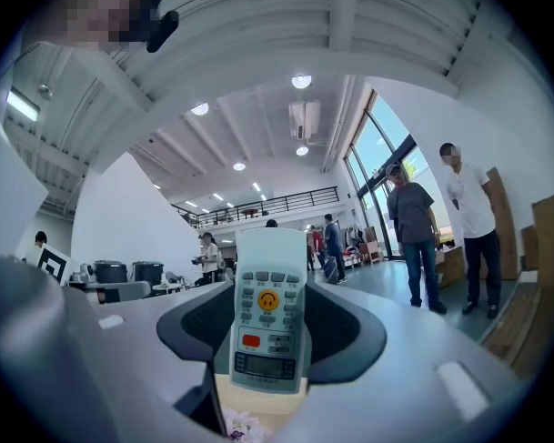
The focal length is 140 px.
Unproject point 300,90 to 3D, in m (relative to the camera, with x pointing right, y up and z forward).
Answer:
(0.753, 4.007, 3.222)

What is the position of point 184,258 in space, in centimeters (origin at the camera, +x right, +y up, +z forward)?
(-285.7, -117.2, 371.4)

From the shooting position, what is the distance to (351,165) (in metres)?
4.867

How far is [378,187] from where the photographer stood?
360.3 cm

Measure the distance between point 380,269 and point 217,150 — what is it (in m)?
7.425

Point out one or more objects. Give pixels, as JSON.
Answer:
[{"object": "remote", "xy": [267, 329]}]

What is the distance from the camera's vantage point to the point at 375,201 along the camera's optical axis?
3847 mm

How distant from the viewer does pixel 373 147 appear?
331.1cm

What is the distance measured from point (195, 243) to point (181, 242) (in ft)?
2.427

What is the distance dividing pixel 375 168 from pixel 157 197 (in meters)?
6.370

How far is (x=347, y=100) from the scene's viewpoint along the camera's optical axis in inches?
110.69

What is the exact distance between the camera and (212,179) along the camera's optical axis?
6.640 metres

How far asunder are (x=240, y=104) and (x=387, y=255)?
6855 millimetres

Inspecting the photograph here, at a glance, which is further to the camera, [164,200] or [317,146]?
[317,146]

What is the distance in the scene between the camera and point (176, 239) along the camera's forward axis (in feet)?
11.633

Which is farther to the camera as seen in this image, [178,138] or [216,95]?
[178,138]

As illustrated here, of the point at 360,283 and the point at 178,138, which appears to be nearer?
the point at 360,283

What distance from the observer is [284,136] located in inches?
210.55
